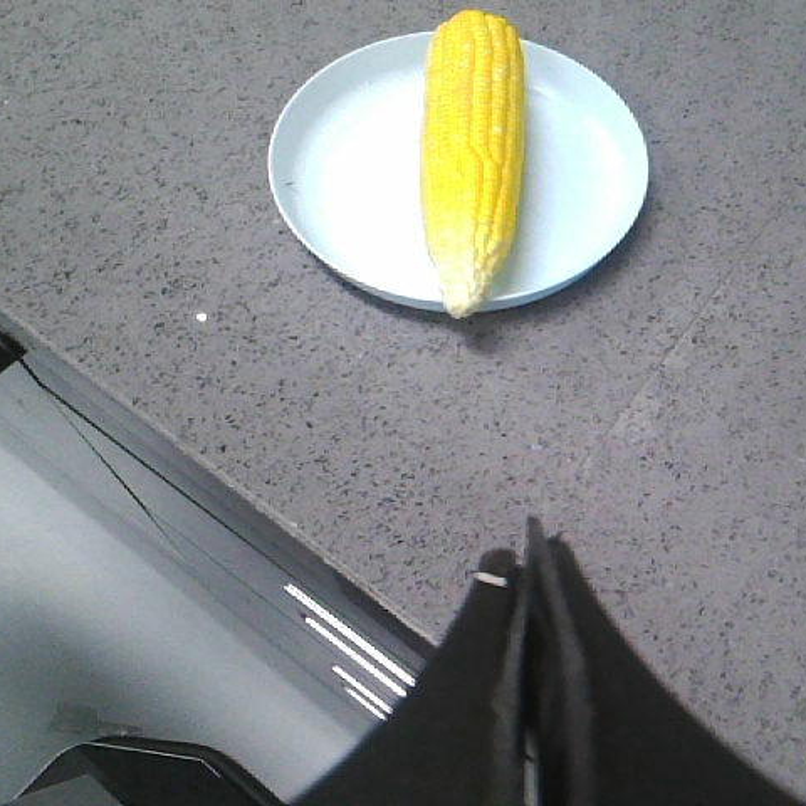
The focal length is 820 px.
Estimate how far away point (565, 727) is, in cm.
7.3
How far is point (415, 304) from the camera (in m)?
0.36
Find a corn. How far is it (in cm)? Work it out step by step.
Location: (474, 104)
Endpoints: (422, 163), (521, 163)
Apparent size = 521 - 422 = 99 px
True size ≈ 4.4 cm
Depth = focal length · true size / apparent size = 820 · 4.4 / 99 = 36.4 cm
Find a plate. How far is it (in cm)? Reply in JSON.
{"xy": [343, 160], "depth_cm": 41.9}
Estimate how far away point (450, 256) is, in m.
0.34
